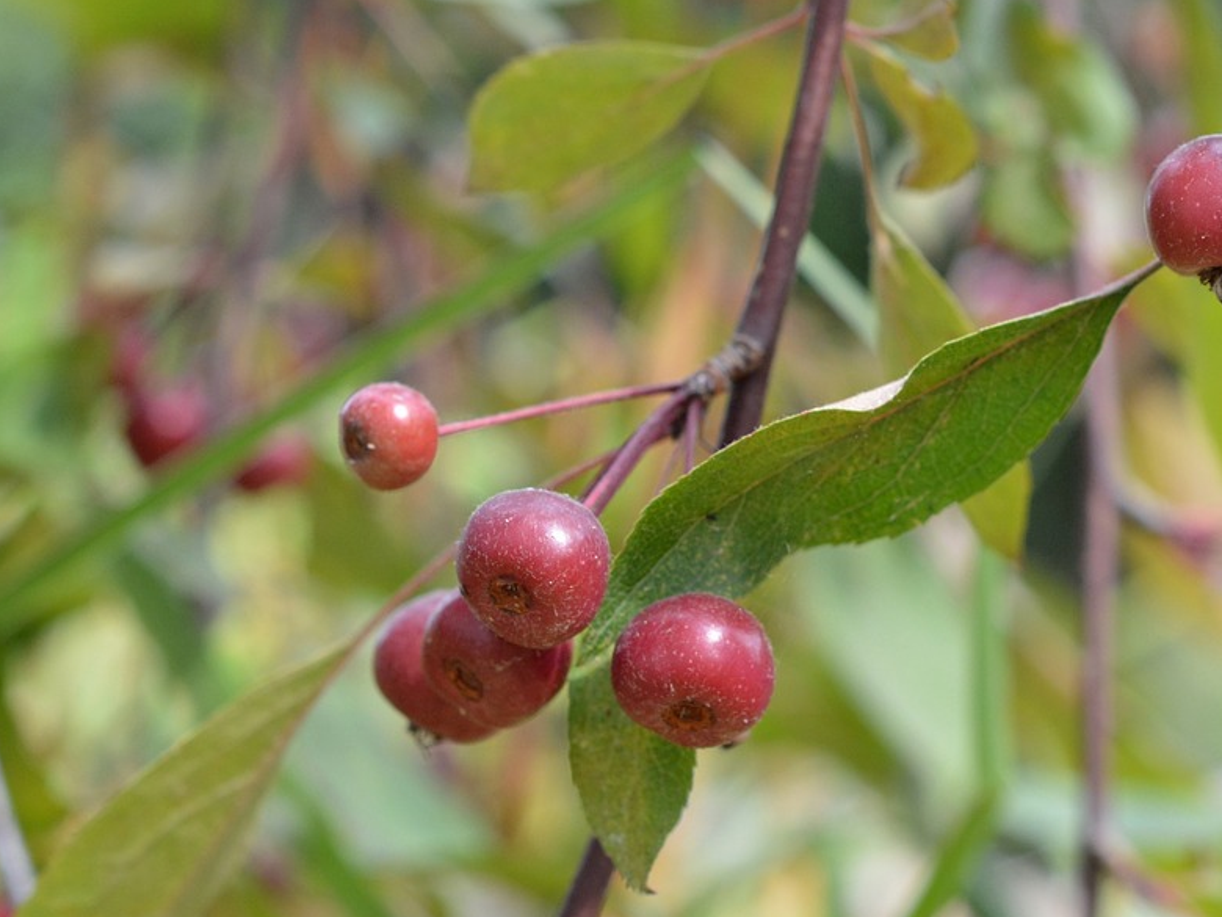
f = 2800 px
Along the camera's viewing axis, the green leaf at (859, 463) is 20.5 cm out.
